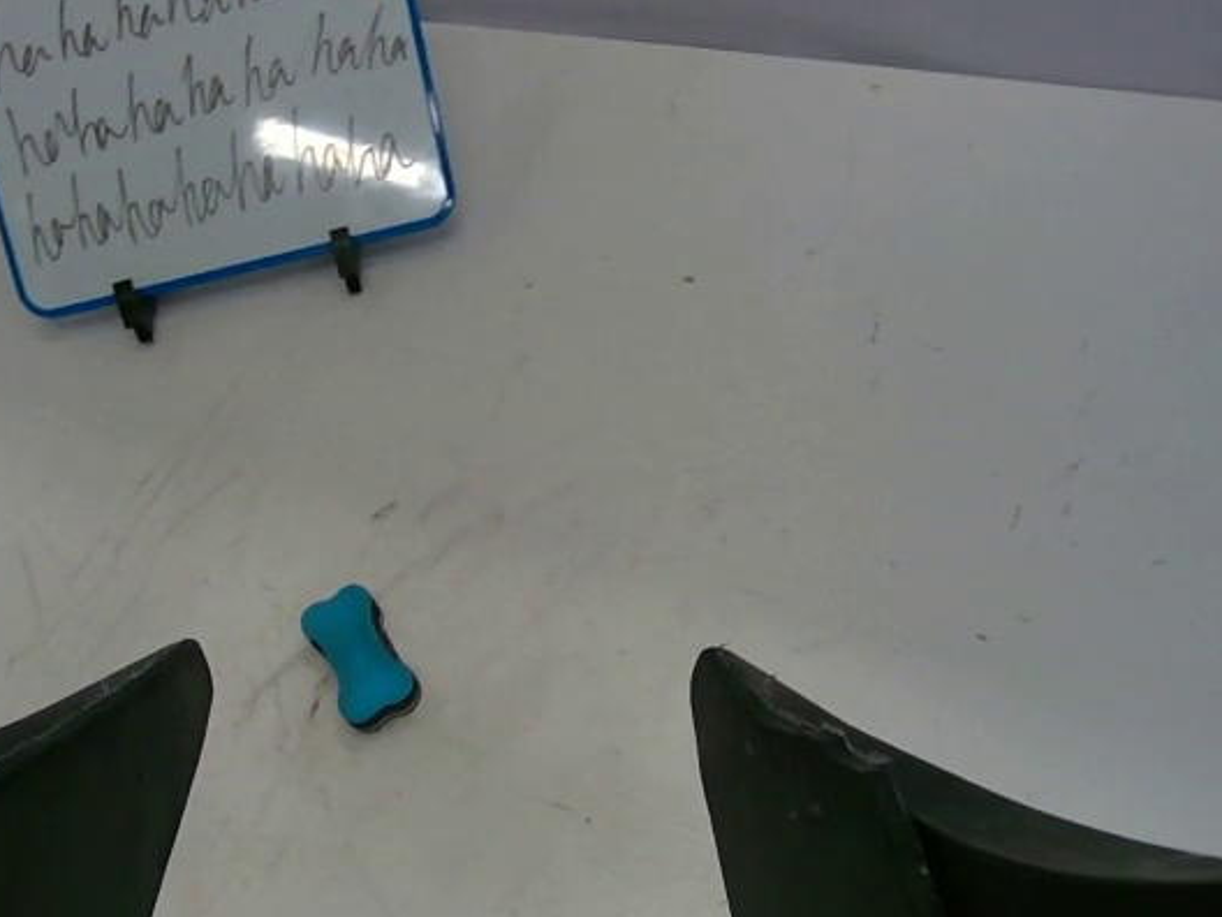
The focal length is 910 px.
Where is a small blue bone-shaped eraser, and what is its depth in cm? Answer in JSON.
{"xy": [343, 626], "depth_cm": 45.7}
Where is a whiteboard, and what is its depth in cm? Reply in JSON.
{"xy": [174, 140], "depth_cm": 57.7}
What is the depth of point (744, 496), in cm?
47.5
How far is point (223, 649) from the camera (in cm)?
48.7
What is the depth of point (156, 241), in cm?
58.8
